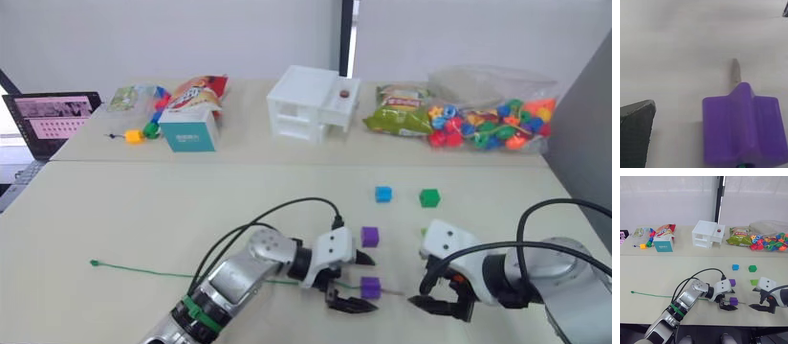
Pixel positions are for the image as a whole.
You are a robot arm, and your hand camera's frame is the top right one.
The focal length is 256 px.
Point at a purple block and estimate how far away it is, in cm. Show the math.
Position in the image: (743, 136)
Opposite edges: (702, 131), (783, 129)
Span in the image = √((783 - 702)² + (131 - 129)²) = 81 px
Actual span ≈ 3.2 cm
Depth = focal length × actual span / span in the image = 256 × 3.2 / 81 = 10.1 cm
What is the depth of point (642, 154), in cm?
8.7
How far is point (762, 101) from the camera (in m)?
0.11
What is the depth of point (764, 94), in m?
0.14
